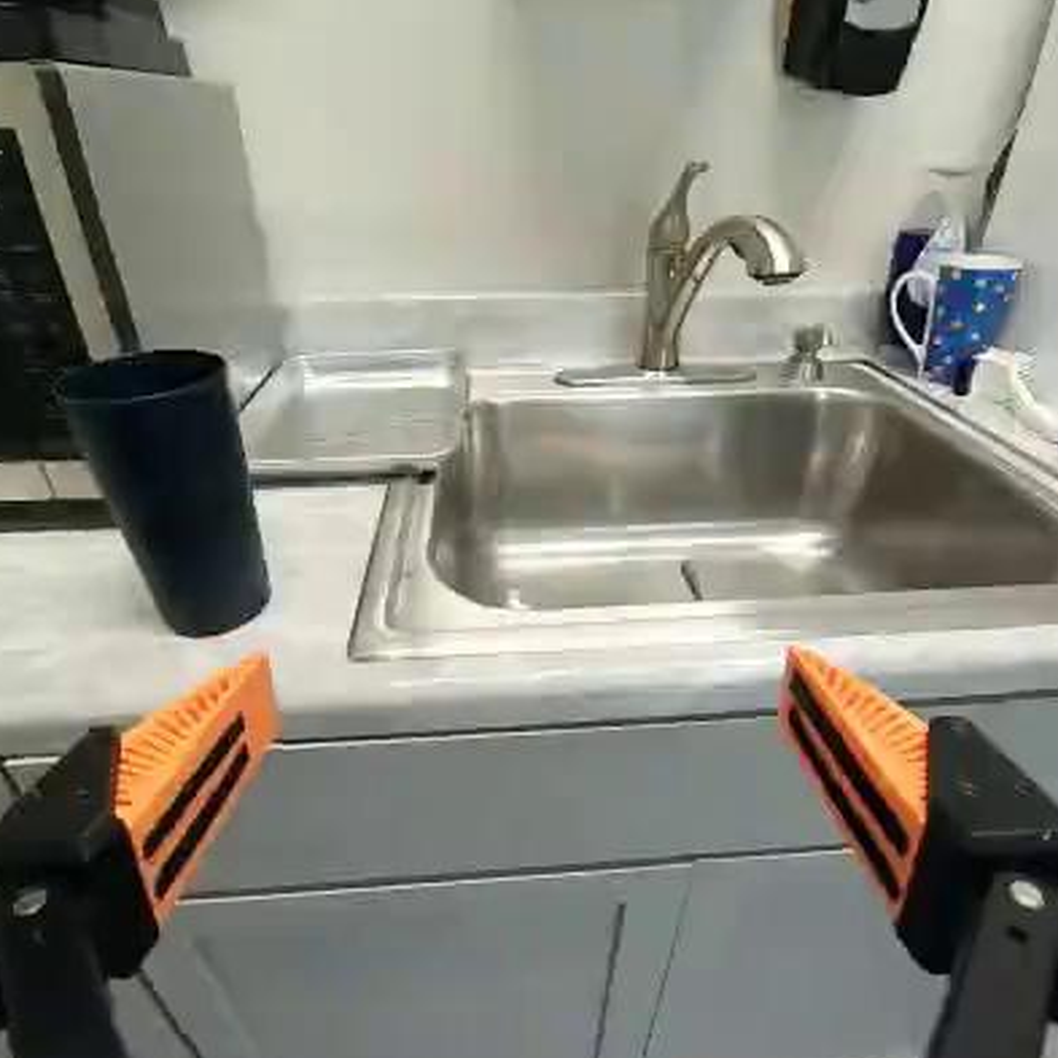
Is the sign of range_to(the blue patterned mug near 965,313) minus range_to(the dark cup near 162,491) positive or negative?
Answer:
positive
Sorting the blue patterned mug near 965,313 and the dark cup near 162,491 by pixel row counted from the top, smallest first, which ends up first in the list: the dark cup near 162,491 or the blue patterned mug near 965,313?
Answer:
the blue patterned mug
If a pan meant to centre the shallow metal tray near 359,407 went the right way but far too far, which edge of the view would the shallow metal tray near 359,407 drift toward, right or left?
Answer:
right
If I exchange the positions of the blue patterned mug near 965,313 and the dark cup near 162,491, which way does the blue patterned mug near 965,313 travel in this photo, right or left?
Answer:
left
